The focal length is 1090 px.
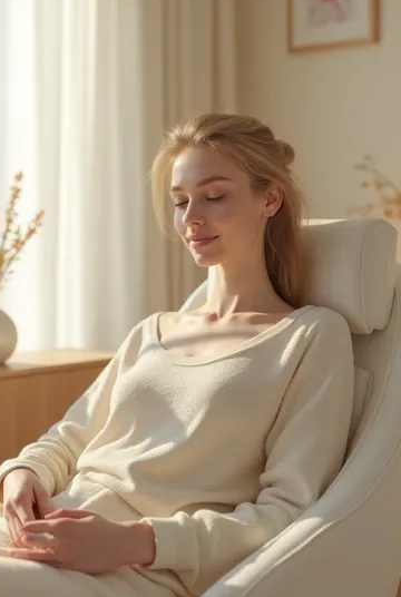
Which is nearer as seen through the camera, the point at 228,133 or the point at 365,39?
the point at 228,133

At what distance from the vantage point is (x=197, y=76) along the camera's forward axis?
3673mm

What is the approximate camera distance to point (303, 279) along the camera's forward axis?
194cm

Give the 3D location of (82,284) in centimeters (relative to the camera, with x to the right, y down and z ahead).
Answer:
(-37, -4, 339)

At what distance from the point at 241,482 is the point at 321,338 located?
0.26 m

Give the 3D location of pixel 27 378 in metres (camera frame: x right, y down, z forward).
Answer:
(-0.44, 0.20, 2.80)

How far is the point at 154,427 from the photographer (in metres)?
1.81

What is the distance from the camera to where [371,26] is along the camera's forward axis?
338cm

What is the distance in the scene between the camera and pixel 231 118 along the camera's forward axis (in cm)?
189

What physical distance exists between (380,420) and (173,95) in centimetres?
210

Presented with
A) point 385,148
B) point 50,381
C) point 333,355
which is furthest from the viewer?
point 385,148

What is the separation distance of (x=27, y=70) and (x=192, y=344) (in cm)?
161

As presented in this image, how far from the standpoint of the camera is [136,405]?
1.85m

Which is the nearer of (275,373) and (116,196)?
(275,373)

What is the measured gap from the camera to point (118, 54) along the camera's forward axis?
3.47 m

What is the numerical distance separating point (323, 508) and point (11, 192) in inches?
72.8

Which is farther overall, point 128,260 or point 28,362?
point 128,260

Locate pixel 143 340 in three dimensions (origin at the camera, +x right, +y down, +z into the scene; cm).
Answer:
(-11, 8, 200)

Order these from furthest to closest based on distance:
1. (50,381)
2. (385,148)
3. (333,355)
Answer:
(385,148) → (50,381) → (333,355)

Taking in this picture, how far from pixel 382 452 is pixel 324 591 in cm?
24

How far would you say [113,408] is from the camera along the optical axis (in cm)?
190

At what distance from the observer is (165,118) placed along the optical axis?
11.8 feet

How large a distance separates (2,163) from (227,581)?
1.98 metres
